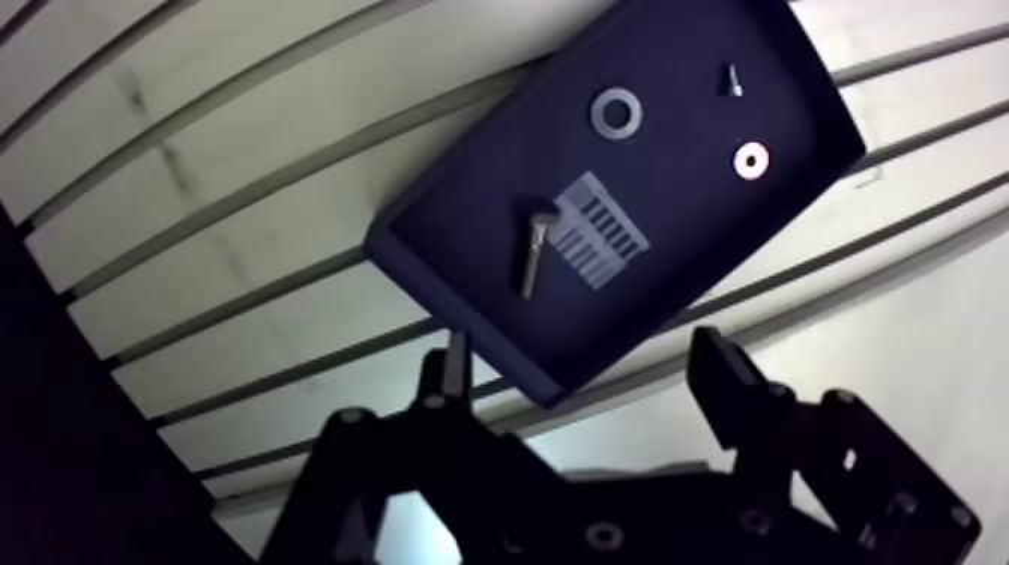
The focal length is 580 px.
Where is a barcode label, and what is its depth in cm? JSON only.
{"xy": [604, 241], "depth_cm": 27.0}
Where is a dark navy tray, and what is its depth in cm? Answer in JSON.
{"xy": [692, 211], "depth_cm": 26.4}
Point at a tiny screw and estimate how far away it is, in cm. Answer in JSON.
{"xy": [733, 78], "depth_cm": 23.0}
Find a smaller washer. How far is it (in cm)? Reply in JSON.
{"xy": [749, 157], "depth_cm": 25.2}
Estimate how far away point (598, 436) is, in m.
0.319
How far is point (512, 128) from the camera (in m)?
0.245
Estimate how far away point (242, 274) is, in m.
0.277
